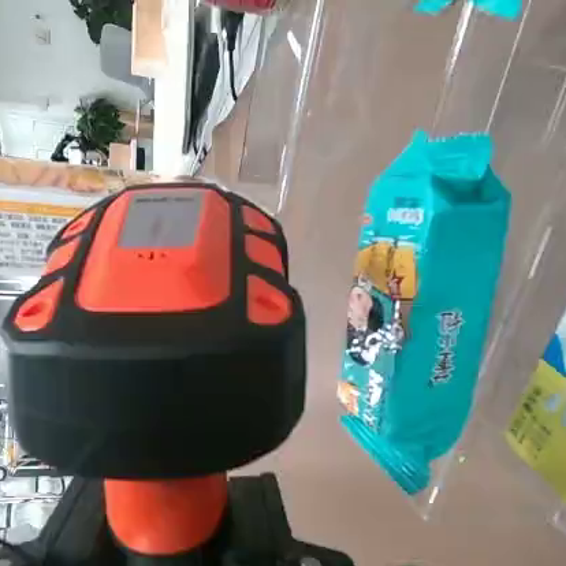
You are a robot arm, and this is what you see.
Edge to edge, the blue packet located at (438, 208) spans 50 millimeters.
